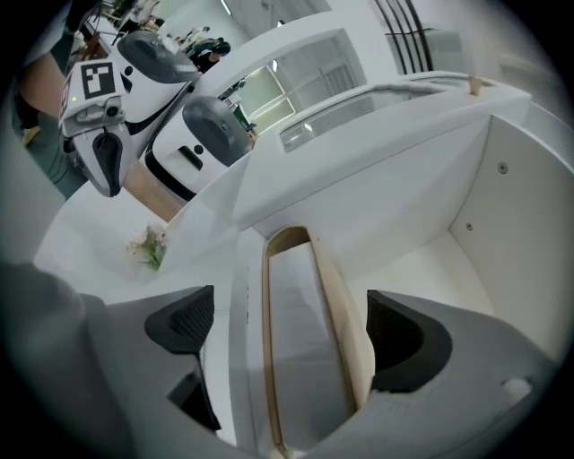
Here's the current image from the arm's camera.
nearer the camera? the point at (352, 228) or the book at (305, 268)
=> the book at (305, 268)
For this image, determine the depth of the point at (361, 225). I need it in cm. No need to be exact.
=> 13 centimeters
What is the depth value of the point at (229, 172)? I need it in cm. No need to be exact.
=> 33 centimeters
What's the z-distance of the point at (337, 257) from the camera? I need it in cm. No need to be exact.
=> 17 centimeters
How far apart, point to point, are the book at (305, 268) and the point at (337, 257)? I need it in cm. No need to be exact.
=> 11 centimeters
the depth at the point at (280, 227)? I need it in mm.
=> 118 millimeters
